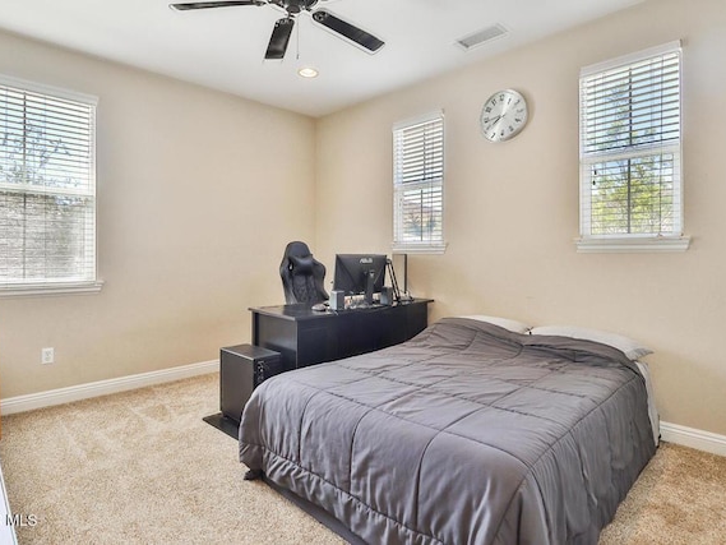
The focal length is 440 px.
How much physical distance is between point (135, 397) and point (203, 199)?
6.18ft

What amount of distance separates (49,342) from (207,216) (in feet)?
5.55

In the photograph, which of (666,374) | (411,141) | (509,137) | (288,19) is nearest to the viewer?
(288,19)

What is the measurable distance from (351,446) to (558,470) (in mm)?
766

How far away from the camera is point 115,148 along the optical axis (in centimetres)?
362

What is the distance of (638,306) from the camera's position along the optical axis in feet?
9.62

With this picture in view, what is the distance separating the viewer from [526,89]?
3446 millimetres

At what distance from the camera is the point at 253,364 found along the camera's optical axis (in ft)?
9.11

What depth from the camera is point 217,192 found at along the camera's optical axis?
431 centimetres

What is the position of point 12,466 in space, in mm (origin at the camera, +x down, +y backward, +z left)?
(1078, -2372, 1951)

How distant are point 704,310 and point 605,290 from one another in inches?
21.6

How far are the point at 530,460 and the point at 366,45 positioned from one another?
236 centimetres

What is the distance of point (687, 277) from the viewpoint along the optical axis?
2.75m

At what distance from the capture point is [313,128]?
5182mm

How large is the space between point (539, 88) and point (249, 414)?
3103 mm

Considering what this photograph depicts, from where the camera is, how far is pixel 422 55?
3586 millimetres

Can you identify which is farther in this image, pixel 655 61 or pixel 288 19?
pixel 655 61

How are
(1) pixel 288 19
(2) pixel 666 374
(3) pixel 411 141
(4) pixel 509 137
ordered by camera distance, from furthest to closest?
(3) pixel 411 141
(4) pixel 509 137
(2) pixel 666 374
(1) pixel 288 19

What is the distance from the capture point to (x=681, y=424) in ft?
9.23

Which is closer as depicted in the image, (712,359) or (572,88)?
(712,359)

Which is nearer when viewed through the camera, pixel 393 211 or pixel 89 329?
pixel 89 329

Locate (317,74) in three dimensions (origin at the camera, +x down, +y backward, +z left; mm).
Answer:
(-1744, -3836, 409)

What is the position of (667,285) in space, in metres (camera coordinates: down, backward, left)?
(0.08, -2.81, -1.93)
